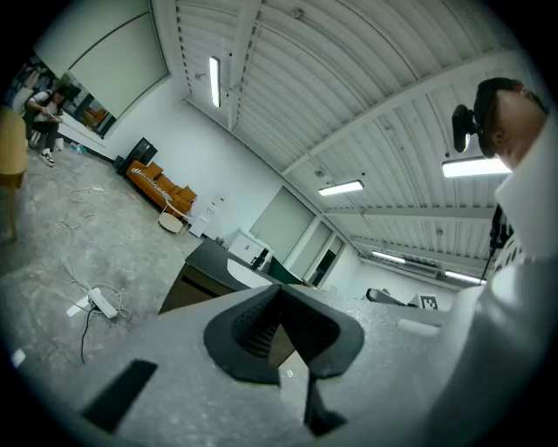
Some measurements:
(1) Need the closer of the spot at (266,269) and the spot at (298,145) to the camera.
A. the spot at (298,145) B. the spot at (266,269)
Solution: A
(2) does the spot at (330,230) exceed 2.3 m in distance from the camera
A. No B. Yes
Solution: B
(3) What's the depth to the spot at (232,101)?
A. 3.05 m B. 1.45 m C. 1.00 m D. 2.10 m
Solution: D
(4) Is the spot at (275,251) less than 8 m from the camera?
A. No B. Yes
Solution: B
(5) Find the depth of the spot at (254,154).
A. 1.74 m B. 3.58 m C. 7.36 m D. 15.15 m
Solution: B
